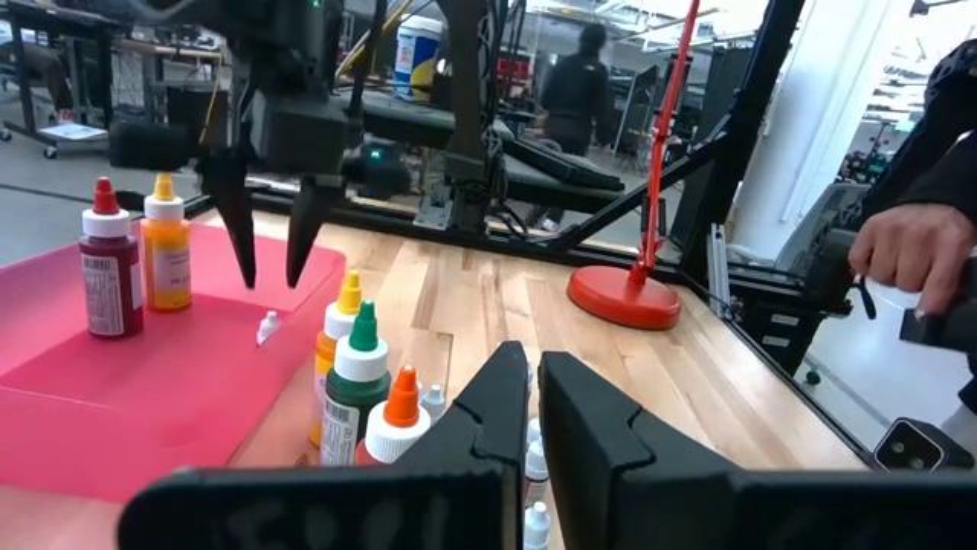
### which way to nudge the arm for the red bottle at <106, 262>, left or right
Left

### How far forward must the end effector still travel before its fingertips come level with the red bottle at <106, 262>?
Approximately 25.5 cm

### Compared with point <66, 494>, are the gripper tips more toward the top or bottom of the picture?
Top

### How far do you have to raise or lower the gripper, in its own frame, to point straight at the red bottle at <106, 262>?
Down: 5.9 cm

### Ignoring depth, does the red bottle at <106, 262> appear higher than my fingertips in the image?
Yes

